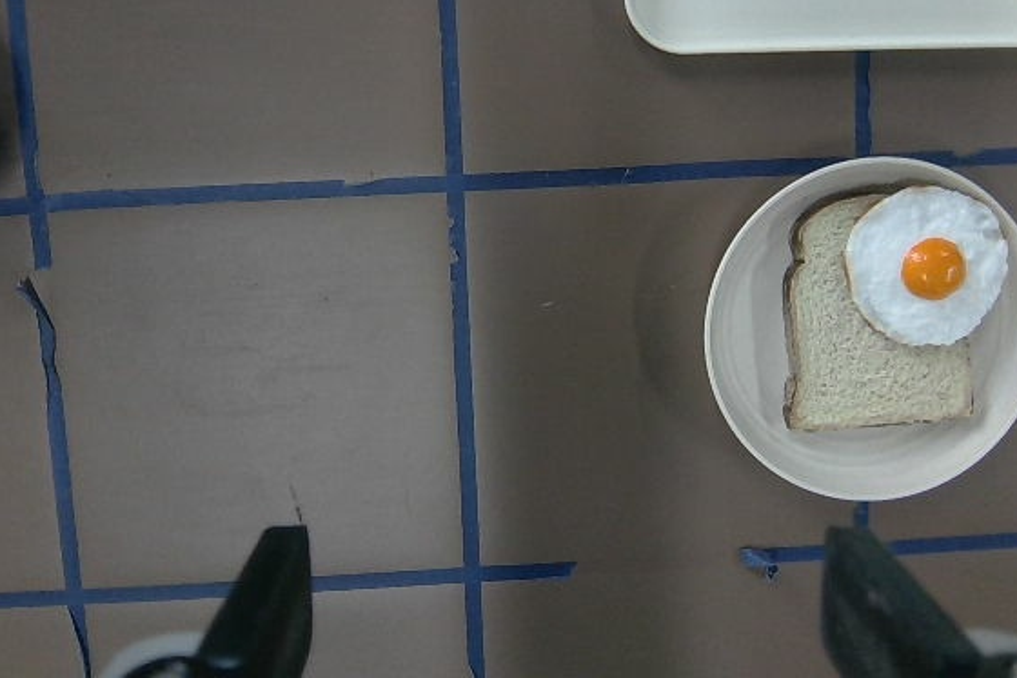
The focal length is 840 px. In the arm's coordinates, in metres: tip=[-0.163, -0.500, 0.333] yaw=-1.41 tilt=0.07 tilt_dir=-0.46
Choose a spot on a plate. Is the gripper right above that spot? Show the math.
Plate: pixel (876, 460)
Going straight down, the gripper lands at: (498, 310)
Error right in the picture ≈ 0.224 m
Error up in the picture ≈ -0.094 m
Picture right, in the arm's axes = (cos(yaw), sin(yaw)) = (cos(-1.41), sin(-1.41)) = (0.160, -0.987)
Picture up, in the arm's axes = (-sin(yaw), cos(yaw)) = (0.987, 0.160)
Move = error right · picture right + error up · picture up = 0.224 · (0.160, -0.987) + (-0.094) · (0.987, 0.160) = (-0.057, -0.236) m
Goal = tip + move = (-0.163, -0.500) + (-0.057, -0.236) = (-0.220, -0.736) m
Length of the move = √((-0.057)² + (-0.236)²) = 0.243 m
Lined up (within 0.02 m)? 0.243 ≥ 0.02, so no
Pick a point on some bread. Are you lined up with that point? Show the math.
Bread: pixel (856, 377)
Going straight down, the gripper lands at: (498, 310)
Error right in the picture ≈ 0.207 m
Error up in the picture ≈ -0.042 m
Picture right, in the arm's axes = (cos(yaw), sin(yaw)) = (cos(-1.41), sin(-1.41)) = (0.160, -0.987)
Picture up, in the arm's axes = (-sin(yaw), cos(yaw)) = (0.987, 0.160)
Move = error right · picture right + error up · picture up = 0.207 · (0.160, -0.987) + (-0.042) · (0.987, 0.160) = (-0.008, -0.211) m
Goal = tip + move = (-0.163, -0.500) + (-0.008, -0.211) = (-0.171, -0.711) m
Length of the move = √((-0.008)² + (-0.211)²) = 0.211 m
Lined up (within 0.02 m)? 0.211 ≥ 0.02, so no
